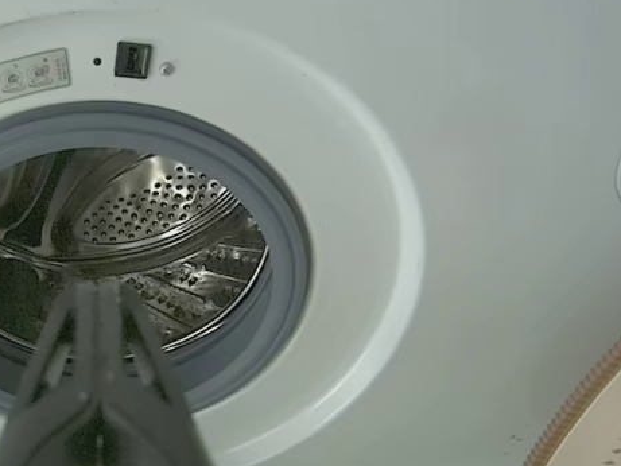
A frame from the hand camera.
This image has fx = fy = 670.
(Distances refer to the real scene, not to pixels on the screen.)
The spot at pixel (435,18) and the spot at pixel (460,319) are 26.2 cm apart.
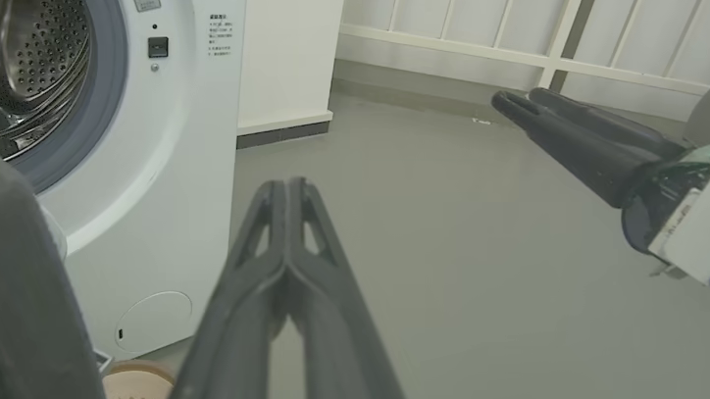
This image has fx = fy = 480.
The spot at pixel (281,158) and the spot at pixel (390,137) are 39.3 cm apart.
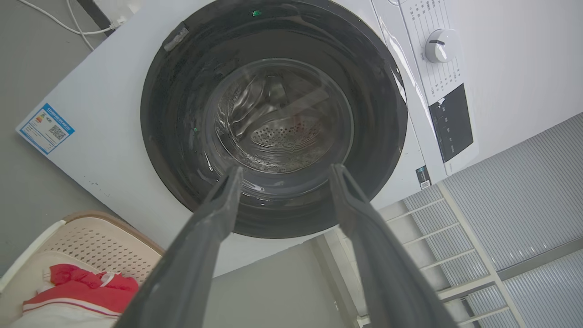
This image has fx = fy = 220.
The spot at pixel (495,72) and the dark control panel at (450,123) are 13.6 cm apart.
